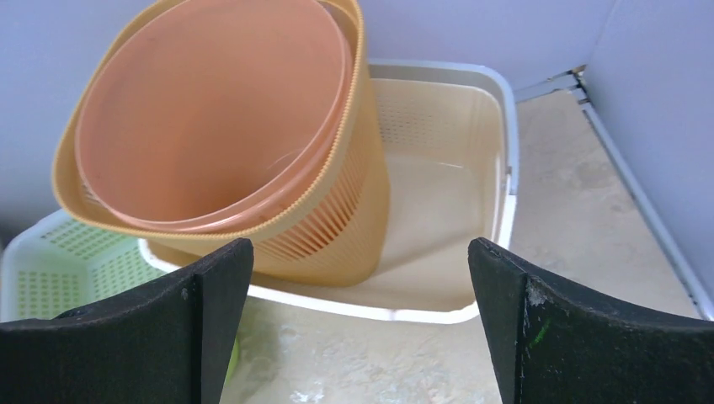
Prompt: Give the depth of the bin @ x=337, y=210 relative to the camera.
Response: The camera sees the bin @ x=337, y=210 at a depth of 297 mm.

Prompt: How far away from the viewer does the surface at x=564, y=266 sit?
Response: The estimated depth of the surface at x=564, y=266 from the camera is 466 mm.

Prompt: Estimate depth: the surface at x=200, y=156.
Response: Along the camera's viewing axis, the surface at x=200, y=156 is 419 mm out.

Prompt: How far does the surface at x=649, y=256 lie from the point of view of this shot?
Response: Seen from the camera, the surface at x=649, y=256 lies at a depth of 450 mm.

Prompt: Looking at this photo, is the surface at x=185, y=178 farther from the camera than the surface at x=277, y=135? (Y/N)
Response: N

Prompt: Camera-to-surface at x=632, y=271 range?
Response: In camera coordinates, the surface at x=632, y=271 has a depth of 447 mm.

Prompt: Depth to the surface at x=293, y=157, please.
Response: The surface at x=293, y=157 appears at a camera distance of 494 mm.

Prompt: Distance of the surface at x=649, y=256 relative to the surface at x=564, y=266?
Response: The estimated distance from the surface at x=649, y=256 to the surface at x=564, y=266 is 102 mm.

